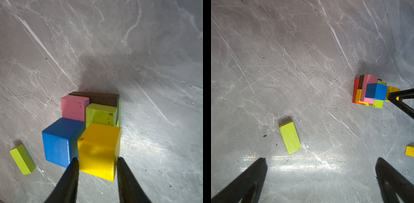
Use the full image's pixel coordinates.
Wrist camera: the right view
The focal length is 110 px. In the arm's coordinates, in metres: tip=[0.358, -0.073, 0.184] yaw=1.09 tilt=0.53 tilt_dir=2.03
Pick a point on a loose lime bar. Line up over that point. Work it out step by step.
Loose lime bar: pixel (290, 138)
Going straight down, the gripper lands at: (294, 120)
Error right in the image ≈ -0.011 m
Error up in the image ≈ -0.031 m
Image right, in the arm's axes = (cos(yaw), sin(yaw)) = (cos(1.09), sin(1.09)) = (0.462, 0.887)
Image up, in the arm's axes = (-sin(yaw), cos(yaw)) = (-0.887, 0.462)
Move = error right · image right + error up · image up = -0.011 · (0.462, 0.887) + (-0.031) · (-0.887, 0.462) = (0.022, -0.024) m
Goal = tip + move = (0.358, -0.073) + (0.022, -0.024) = (0.380, -0.097) m
Distance to move = √(0.022² + (-0.024)²) = 0.033 m
Lined up before moving (within 0.02 m)? 0.033 ≥ 0.02, so no
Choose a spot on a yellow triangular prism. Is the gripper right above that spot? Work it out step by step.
Yellow triangular prism: pixel (413, 151)
Going straight down, the gripper lands at: (294, 120)
Error right in the image ≈ 0.385 m
Error up in the image ≈ -0.123 m
Image right, in the arm's axes = (cos(yaw), sin(yaw)) = (cos(1.09), sin(1.09)) = (0.462, 0.887)
Image up, in the arm's axes = (-sin(yaw), cos(yaw)) = (-0.887, 0.462)
Move = error right · image right + error up · image up = 0.385 · (0.462, 0.887) + (-0.123) · (-0.887, 0.462) = (0.287, 0.285) m
Goal = tip + move = (0.358, -0.073) + (0.287, 0.285) = (0.645, 0.212) m
Distance to move = √(0.287² + 0.285²) = 0.404 m
Lined up (within 0.02 m)? 0.404 ≥ 0.02, so no
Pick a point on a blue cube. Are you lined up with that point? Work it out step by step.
Blue cube: pixel (375, 92)
Going straight down, the gripper lands at: (294, 120)
Error right in the image ≈ 0.154 m
Error up in the image ≈ 0.059 m
Image right, in the arm's axes = (cos(yaw), sin(yaw)) = (cos(1.09), sin(1.09)) = (0.462, 0.887)
Image up, in the arm's axes = (-sin(yaw), cos(yaw)) = (-0.887, 0.462)
Move = error right · image right + error up · image up = 0.154 · (0.462, 0.887) + 0.059 · (-0.887, 0.462) = (0.019, 0.164) m
Goal = tip + move = (0.358, -0.073) + (0.019, 0.164) = (0.377, 0.091) m
Distance to move = √(0.019² + 0.164²) = 0.165 m
Lined up (within 0.02 m)? 0.165 ≥ 0.02, so no
